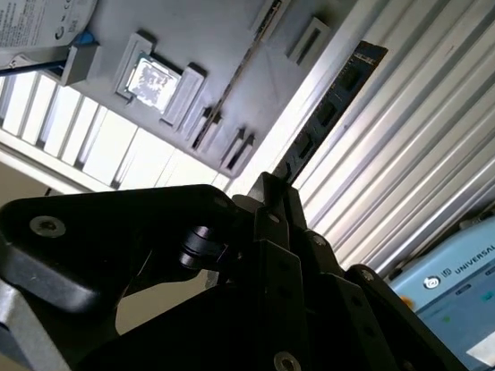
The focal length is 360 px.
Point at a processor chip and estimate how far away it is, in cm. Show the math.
Position in the image: (153, 82)
Endpoints: (132, 72), (172, 94)
Span in the image = sqrt((172 - 132)**2 + (94 - 72)**2) = 46 px
Real span ~ 3.7 cm
Depth = focal length * real span / span in the image = 360 * 3.7 / 46 = 29.0 cm
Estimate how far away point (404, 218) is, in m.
0.374
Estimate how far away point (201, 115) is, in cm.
31.7
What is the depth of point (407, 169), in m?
0.346
